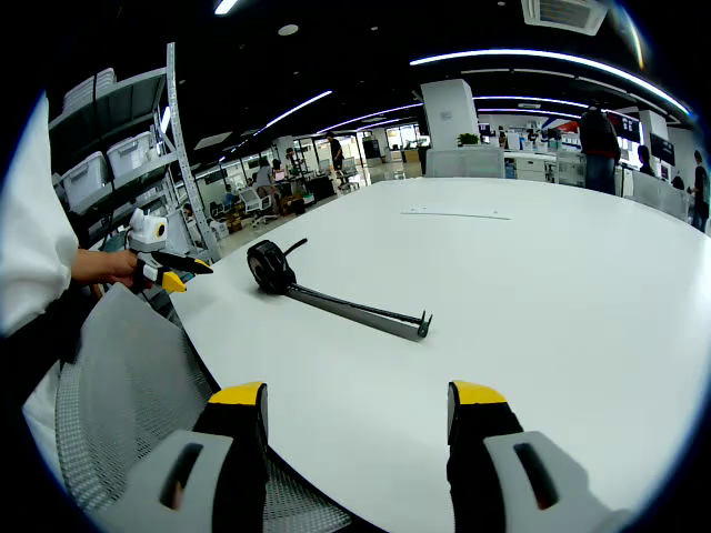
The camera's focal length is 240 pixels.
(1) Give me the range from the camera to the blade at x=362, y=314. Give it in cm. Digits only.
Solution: 28.0
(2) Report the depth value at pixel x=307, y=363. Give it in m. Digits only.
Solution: 0.234
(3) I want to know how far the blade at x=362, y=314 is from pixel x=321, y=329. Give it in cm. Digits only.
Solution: 5.4
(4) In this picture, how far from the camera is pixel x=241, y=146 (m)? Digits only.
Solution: 4.833
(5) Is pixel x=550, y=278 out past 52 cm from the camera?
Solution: no
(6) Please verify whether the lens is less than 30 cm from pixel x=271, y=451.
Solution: yes
